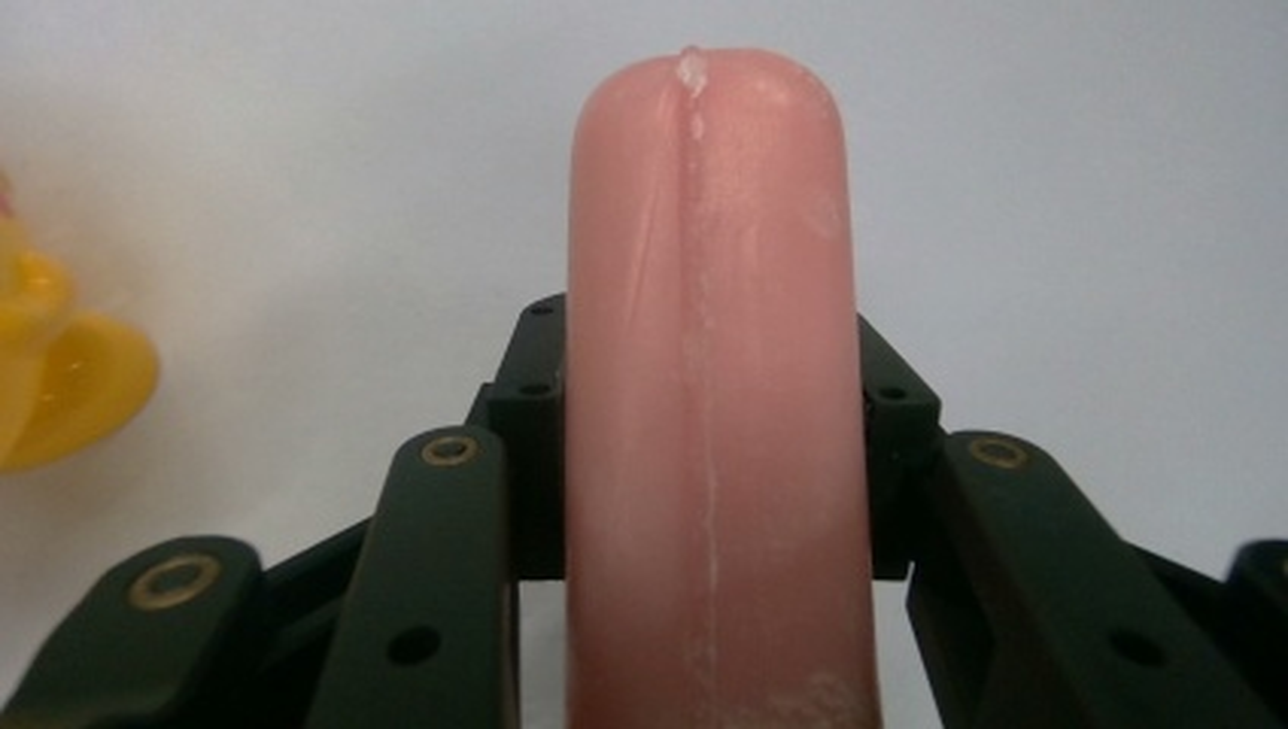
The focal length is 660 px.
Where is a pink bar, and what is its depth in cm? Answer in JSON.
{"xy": [718, 490], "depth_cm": 6.8}
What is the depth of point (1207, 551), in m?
0.167
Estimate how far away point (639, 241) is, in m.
0.073
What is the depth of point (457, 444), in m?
0.078
